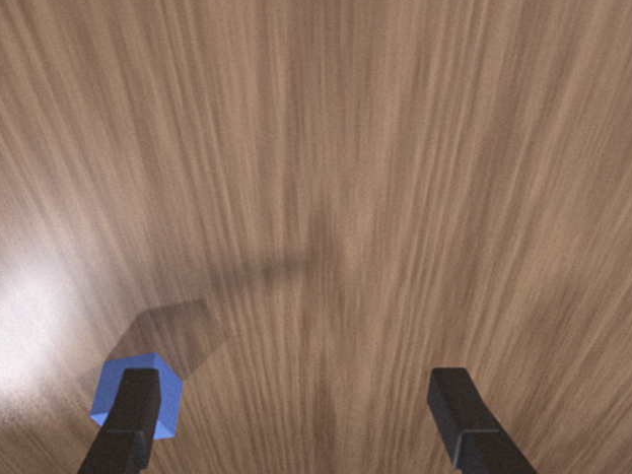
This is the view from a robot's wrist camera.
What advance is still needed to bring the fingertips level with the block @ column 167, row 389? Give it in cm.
9.9
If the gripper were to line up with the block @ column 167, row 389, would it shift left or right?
left
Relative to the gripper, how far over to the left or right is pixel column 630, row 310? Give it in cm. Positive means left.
-14.0
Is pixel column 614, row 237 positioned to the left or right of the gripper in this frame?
right
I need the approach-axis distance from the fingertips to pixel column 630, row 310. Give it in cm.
8.0
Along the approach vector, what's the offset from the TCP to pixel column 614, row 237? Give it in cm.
6.7
